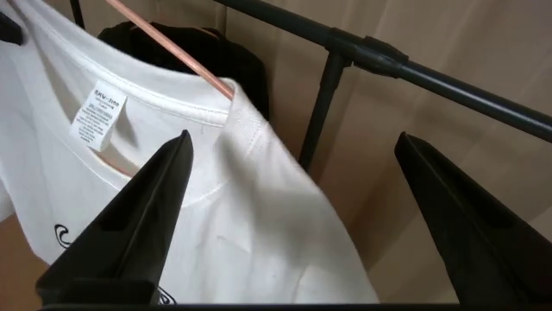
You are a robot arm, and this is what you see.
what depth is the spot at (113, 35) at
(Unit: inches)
20 in
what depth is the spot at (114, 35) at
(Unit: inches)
20 in
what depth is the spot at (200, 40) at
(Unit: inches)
22 in
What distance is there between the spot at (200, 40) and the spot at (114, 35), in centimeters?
16 cm
